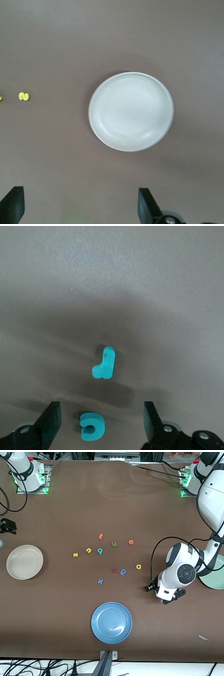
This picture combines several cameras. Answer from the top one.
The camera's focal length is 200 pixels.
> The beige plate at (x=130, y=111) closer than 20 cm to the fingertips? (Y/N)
N
